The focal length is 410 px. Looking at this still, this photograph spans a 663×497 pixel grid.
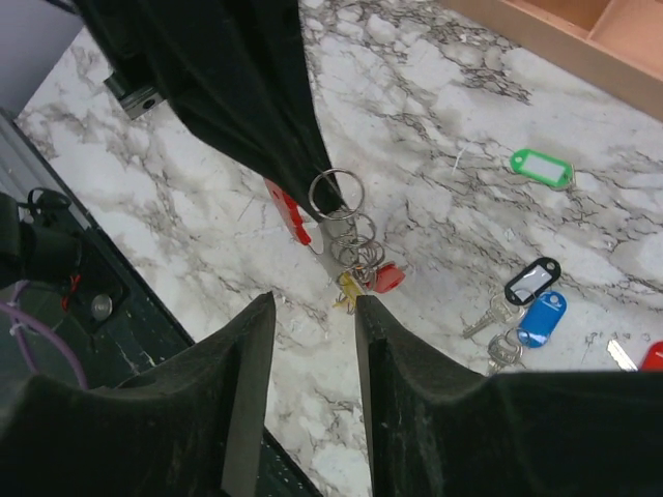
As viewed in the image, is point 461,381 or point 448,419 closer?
point 448,419

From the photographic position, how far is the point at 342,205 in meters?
0.180

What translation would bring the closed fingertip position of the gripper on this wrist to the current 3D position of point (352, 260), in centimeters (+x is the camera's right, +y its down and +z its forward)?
(1.6, -1.3, 4.5)

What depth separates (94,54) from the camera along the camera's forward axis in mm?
541

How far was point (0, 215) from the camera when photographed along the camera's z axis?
38.2cm

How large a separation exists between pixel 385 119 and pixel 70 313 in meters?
0.421

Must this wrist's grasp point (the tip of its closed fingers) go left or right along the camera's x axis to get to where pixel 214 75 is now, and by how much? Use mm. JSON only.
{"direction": "left", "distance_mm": 31}

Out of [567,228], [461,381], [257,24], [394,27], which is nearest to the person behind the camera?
[461,381]

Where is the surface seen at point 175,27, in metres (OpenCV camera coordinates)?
(-0.044, -0.063, 0.114)

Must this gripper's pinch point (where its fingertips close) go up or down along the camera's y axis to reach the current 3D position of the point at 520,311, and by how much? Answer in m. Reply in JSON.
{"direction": "down", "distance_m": 0.030}

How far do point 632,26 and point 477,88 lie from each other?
0.118m

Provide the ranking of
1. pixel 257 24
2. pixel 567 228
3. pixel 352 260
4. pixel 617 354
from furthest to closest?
pixel 567 228 > pixel 617 354 > pixel 352 260 > pixel 257 24

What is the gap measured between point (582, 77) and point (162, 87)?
0.338 metres

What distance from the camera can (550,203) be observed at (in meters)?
0.332

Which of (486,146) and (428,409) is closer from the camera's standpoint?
(428,409)

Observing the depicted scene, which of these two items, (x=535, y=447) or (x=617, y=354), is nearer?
(x=535, y=447)

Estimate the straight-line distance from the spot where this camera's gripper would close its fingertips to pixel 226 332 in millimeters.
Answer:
52

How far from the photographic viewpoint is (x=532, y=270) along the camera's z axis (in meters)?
0.327

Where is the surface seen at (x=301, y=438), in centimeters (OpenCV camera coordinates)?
(-2.8, 17.0, 36.7)

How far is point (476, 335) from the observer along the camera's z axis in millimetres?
334

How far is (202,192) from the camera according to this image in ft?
1.465

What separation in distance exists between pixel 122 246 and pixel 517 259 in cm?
41.9

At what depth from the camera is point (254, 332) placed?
10.5cm

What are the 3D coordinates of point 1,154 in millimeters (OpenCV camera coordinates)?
(-470, -135, 570)

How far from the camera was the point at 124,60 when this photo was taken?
154 mm

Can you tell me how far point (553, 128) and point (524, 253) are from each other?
109mm

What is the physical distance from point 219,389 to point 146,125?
1.639ft
